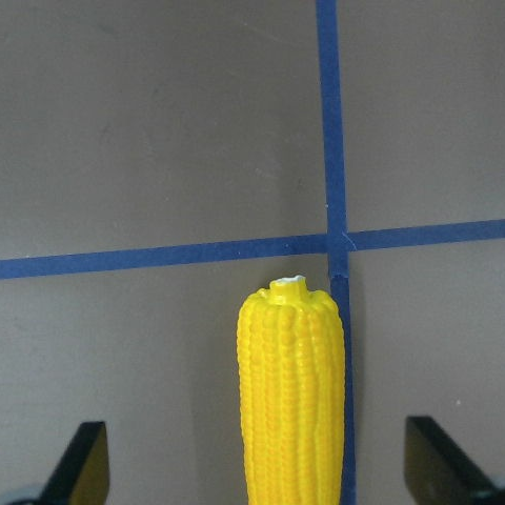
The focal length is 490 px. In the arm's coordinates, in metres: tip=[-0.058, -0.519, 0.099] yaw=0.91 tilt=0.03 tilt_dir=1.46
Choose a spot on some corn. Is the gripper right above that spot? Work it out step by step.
Corn: pixel (290, 328)
Spot straight below the gripper: (239, 364)
Gap right in the image: about 0.022 m
Gap up in the image: about 0.020 m
Image right, in the arm's axes = (cos(yaw), sin(yaw)) = (cos(0.91), sin(0.91)) = (0.614, 0.790)
Image up, in the arm's axes = (-sin(yaw), cos(yaw)) = (-0.790, 0.614)
Move = gap right * image right + gap up * image up = 0.022 * (0.614, 0.790) + 0.020 * (-0.790, 0.614) = (-0.002, 0.030) m
Target = tip + move = (-0.058, -0.519) + (-0.002, 0.030) = (-0.060, -0.489) m
Length of the move = sqrt((-0.002)^2 + 0.030^2) = 0.030 m
Lined up (within 0.02 m)? 0.030 >= 0.02, so no
